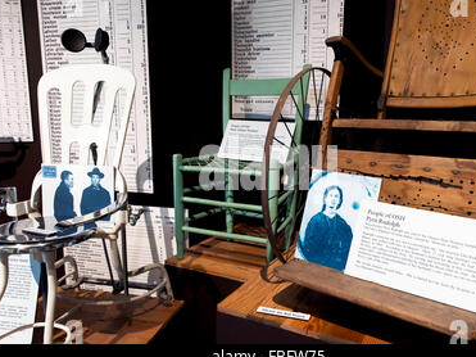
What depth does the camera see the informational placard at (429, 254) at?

0.94 m

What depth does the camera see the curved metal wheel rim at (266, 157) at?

1.10 m

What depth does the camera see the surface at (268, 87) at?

1.61 m

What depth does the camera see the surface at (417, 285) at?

0.94 m

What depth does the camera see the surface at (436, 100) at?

1.28 m

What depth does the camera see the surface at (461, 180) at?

1.04 m

